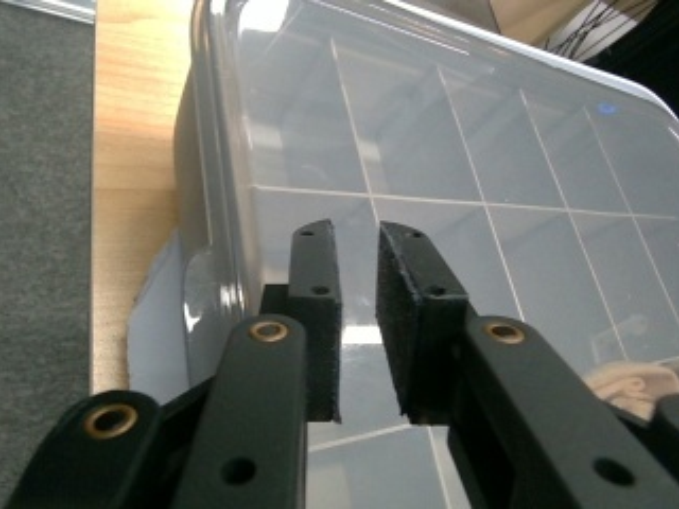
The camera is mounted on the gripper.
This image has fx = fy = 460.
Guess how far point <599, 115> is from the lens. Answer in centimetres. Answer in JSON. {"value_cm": 28}
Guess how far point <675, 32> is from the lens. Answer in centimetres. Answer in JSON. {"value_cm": 122}
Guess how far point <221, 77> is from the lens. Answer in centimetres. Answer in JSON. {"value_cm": 13}
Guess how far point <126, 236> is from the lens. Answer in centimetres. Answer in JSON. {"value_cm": 20}
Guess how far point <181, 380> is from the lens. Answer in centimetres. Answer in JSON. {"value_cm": 17}
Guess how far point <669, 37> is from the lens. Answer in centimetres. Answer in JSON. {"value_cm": 124}
